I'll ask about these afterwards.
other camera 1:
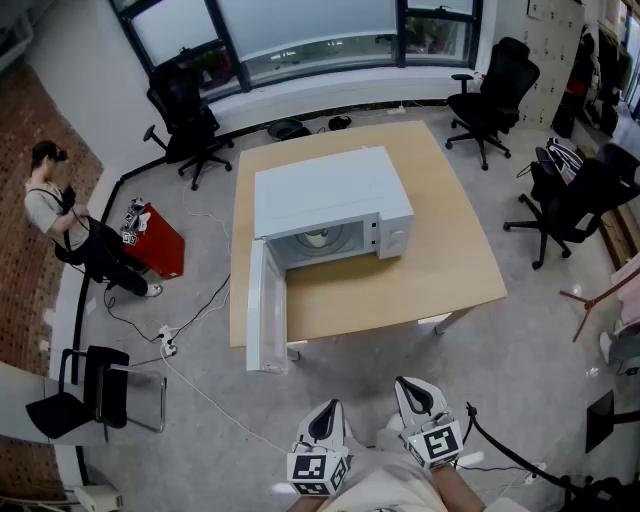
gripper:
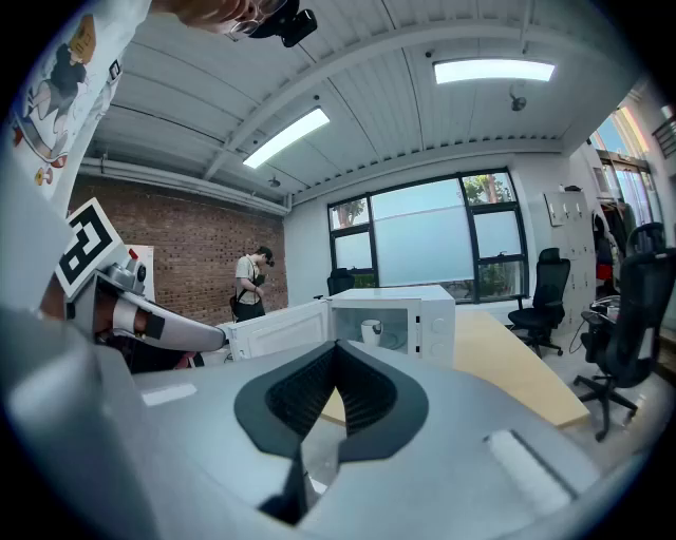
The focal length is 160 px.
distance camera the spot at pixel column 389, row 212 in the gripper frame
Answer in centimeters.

273 cm

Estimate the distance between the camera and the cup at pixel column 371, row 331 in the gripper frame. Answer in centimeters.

56 cm

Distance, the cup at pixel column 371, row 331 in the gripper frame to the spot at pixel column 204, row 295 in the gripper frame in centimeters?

277 cm

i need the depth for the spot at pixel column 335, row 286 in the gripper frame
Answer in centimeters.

272 cm

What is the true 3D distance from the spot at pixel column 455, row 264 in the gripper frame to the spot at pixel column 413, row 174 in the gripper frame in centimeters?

161 cm

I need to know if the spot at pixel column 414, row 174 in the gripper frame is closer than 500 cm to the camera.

Yes

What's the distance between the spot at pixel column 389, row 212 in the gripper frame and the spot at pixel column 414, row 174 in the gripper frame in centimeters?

79 cm

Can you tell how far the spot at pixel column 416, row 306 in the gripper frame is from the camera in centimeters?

45 cm

